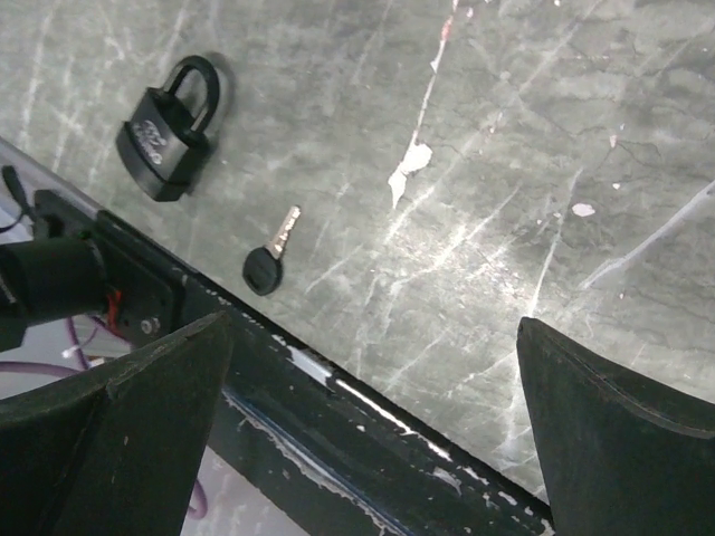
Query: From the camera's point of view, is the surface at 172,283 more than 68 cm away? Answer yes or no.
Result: no
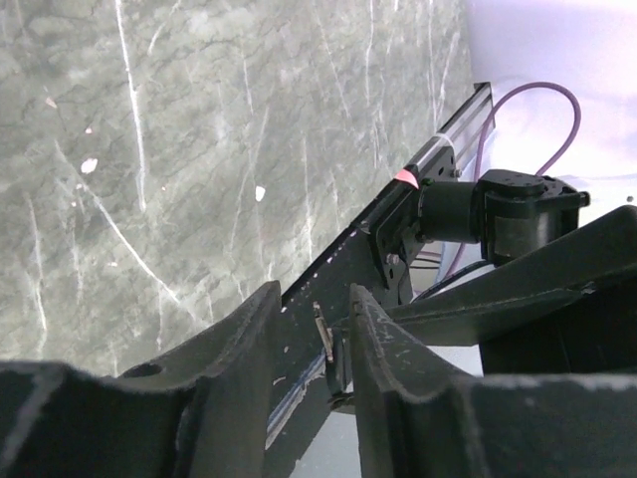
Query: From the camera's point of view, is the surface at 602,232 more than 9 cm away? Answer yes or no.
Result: yes
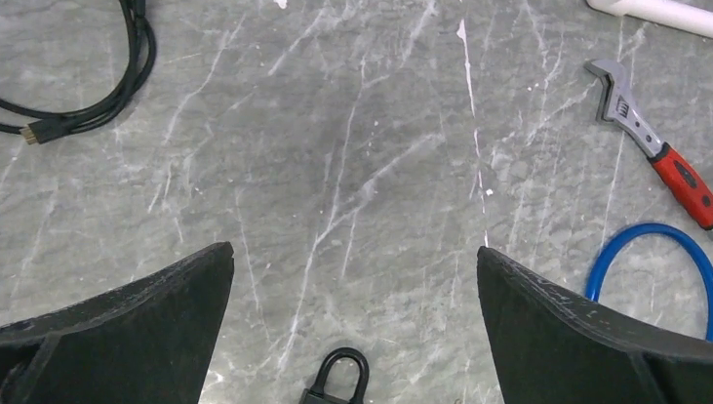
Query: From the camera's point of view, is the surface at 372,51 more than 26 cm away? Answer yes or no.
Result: yes
